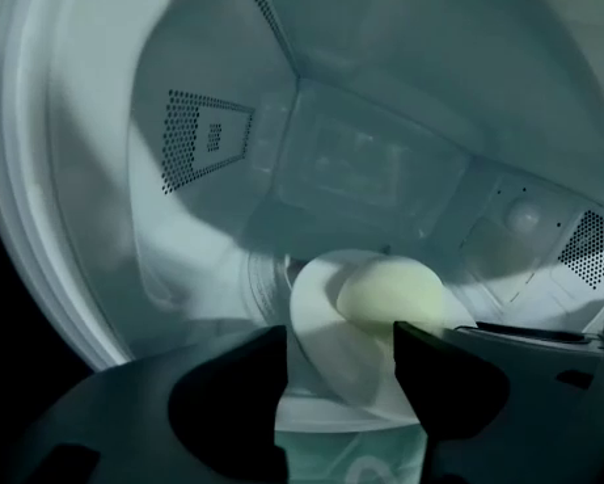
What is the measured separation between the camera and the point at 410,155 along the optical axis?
248 mm

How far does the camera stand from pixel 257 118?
19.4 centimetres

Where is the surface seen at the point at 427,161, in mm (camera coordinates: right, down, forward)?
(188, -123, 249)

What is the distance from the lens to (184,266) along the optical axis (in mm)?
131

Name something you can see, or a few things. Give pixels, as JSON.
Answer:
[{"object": "pale round bun", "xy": [388, 293]}, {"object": "white plate", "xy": [326, 341]}]

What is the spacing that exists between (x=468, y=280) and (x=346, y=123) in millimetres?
269

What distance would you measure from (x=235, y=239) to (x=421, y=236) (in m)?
0.296

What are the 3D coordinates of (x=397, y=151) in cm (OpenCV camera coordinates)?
(13.5, -13.3, 24.9)

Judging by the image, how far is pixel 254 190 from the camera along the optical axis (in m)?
0.241

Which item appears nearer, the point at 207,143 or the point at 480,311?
the point at 207,143

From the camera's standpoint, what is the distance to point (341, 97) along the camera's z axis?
8.43 inches

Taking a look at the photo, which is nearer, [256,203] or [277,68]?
[277,68]

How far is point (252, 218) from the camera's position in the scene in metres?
0.223

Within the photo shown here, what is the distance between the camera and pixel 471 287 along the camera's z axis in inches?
7.71

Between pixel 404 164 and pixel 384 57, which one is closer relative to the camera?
pixel 384 57

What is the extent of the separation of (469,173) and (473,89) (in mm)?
166

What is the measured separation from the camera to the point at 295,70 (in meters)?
0.182

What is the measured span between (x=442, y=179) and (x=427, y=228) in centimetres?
9.0
